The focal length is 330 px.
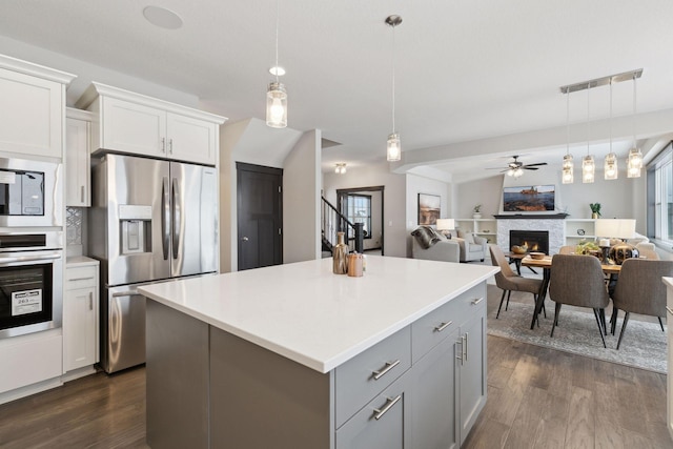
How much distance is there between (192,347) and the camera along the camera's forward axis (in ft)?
4.51

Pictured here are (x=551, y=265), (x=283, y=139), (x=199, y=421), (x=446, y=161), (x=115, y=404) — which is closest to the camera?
(x=199, y=421)

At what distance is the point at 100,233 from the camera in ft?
8.95

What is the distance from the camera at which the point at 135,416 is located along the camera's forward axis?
2070 millimetres

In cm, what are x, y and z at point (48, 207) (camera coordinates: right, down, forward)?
(-206, -12, 234)

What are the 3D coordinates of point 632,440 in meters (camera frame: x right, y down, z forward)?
(1.65, 1.20, 1.82)

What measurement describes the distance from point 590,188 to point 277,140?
8456 millimetres

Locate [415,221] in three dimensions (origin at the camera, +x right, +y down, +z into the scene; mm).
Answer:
(2031, -81, 8359)

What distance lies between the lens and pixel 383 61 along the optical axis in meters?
2.90

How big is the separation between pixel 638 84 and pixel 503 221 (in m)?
6.54

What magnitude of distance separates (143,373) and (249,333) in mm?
2278

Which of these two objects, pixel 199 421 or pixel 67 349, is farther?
pixel 67 349

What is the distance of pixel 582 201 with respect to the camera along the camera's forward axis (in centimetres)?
879

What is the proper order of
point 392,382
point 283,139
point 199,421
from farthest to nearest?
1. point 283,139
2. point 199,421
3. point 392,382

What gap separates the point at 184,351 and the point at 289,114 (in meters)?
3.48

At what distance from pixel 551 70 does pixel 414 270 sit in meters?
2.49

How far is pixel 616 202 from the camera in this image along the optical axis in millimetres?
8250

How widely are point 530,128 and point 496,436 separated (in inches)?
186

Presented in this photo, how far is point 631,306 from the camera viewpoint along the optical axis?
297 centimetres

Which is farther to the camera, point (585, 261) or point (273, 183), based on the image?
point (273, 183)

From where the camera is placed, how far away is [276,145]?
16.8 ft

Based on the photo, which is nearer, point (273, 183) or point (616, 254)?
point (616, 254)

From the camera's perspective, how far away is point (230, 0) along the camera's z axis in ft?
6.82
